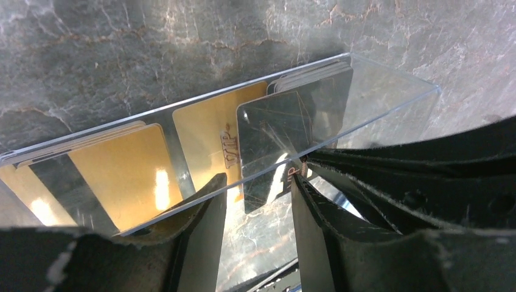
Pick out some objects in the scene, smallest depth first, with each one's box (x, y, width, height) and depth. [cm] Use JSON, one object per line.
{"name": "gold card", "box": [0, 165, 77, 61], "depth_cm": 10.6}
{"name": "clear acrylic box", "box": [0, 53, 440, 182], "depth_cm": 12.6}
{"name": "gold card", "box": [68, 124, 115, 108], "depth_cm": 12.8}
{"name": "gold card", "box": [173, 82, 94, 109], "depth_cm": 14.0}

